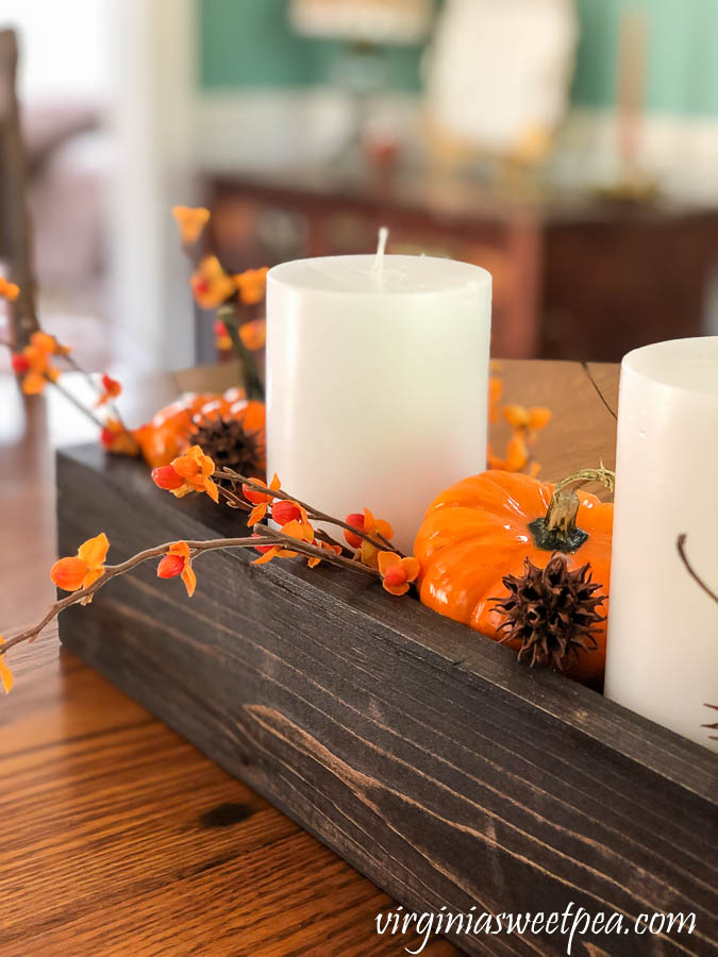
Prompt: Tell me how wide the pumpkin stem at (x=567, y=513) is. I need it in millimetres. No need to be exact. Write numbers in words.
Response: Fifteen millimetres.

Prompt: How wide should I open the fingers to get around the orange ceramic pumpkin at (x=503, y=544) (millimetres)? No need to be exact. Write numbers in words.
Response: Sixty-one millimetres.

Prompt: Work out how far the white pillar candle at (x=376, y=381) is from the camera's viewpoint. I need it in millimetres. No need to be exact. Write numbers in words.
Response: Five hundred sixty-nine millimetres.

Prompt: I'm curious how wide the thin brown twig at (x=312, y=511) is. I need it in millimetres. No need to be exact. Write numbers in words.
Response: Three millimetres.

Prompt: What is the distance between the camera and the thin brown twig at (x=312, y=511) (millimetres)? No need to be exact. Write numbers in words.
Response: Five hundred fifty millimetres.

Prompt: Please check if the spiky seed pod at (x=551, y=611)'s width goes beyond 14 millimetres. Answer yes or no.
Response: Yes.

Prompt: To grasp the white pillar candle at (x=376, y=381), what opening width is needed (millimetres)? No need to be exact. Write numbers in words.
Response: Seventy-three millimetres.

